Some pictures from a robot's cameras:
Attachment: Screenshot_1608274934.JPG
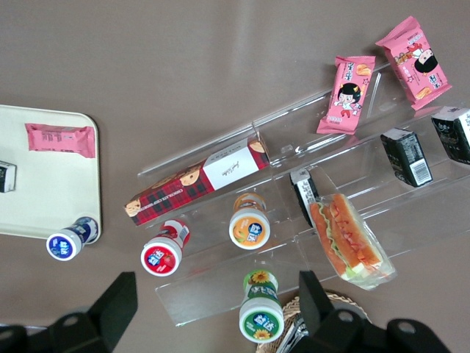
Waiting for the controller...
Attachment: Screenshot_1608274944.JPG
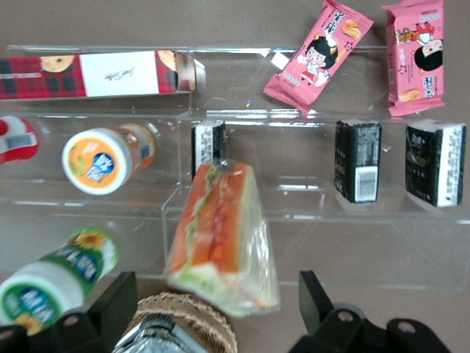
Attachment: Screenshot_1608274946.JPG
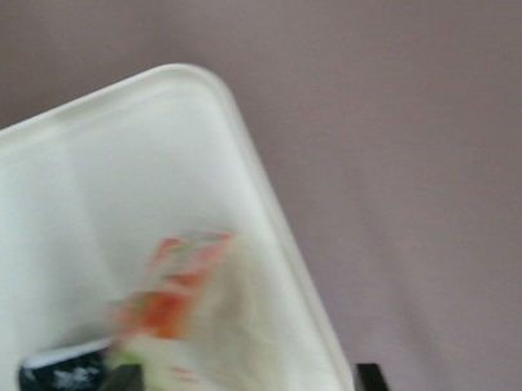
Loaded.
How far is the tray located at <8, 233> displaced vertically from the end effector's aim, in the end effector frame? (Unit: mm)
21mm up.
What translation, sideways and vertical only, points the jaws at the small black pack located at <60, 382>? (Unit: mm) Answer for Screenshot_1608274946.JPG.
102mm to the left / 44mm down.
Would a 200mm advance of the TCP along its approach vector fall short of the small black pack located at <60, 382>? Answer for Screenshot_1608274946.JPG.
No.
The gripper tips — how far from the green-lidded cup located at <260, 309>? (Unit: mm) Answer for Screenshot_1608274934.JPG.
Around 215mm.
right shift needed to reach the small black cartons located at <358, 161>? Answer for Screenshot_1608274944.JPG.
Yes.
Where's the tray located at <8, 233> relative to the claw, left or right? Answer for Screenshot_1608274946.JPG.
Left.
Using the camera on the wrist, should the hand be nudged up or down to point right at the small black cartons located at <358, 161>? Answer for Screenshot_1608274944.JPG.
Up.
